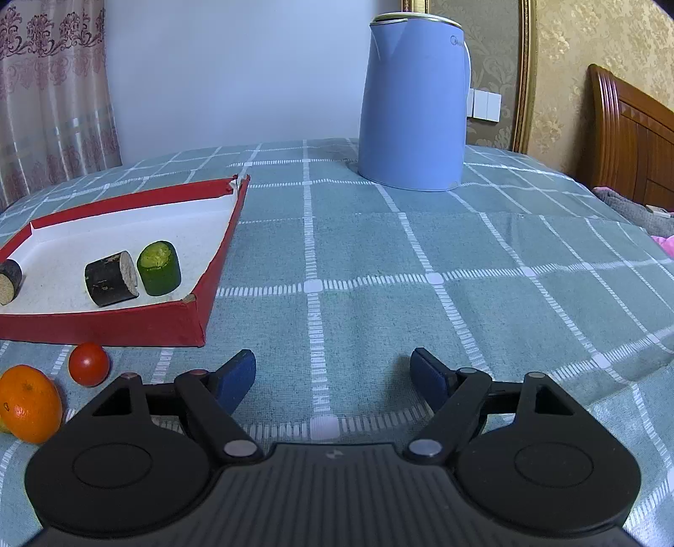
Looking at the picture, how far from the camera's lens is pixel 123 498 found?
1.39 inches

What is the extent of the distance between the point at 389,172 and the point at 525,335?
264 mm

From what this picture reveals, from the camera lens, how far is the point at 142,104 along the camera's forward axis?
95.6cm

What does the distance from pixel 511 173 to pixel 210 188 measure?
469 millimetres

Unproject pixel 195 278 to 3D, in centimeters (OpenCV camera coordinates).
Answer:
(-10.2, -0.2, 21.8)

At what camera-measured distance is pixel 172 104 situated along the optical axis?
0.955m

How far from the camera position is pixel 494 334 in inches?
6.85

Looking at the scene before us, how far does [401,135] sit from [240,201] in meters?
0.208

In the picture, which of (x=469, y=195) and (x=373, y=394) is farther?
(x=469, y=195)

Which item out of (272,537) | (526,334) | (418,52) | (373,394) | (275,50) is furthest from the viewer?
(275,50)

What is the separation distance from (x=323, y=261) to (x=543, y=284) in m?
0.179

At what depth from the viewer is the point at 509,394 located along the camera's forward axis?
8.2 cm

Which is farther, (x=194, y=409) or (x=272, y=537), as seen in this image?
(x=194, y=409)

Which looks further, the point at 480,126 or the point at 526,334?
the point at 480,126

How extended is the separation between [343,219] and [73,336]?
0.820 feet

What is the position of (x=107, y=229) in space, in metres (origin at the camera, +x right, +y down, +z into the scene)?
(-0.257, -0.059, 0.289)

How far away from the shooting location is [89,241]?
10.65 inches

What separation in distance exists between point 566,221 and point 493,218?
12.2 cm

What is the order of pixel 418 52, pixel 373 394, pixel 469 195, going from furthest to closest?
pixel 469 195 > pixel 418 52 > pixel 373 394

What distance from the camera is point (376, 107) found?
342 mm

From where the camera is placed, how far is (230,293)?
0.208m

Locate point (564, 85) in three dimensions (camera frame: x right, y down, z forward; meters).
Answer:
(0.720, -0.609, 0.632)

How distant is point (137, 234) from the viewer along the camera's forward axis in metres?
0.275
